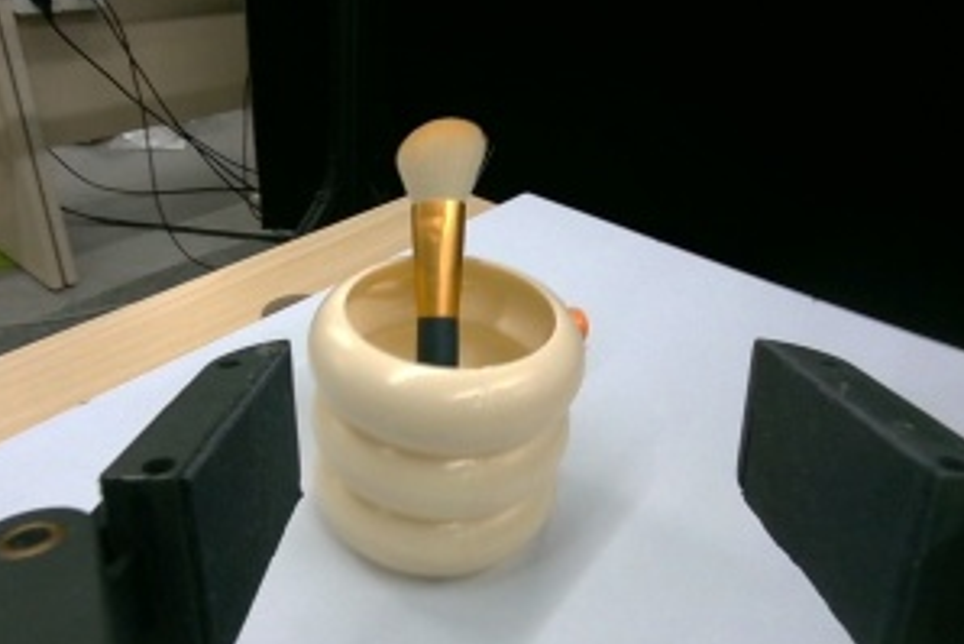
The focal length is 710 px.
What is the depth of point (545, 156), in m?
1.135
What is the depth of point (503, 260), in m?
0.513
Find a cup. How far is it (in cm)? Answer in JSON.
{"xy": [438, 438], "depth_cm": 23.5}
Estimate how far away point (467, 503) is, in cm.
25.3
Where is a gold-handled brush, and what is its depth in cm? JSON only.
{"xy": [438, 160], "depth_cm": 27.5}
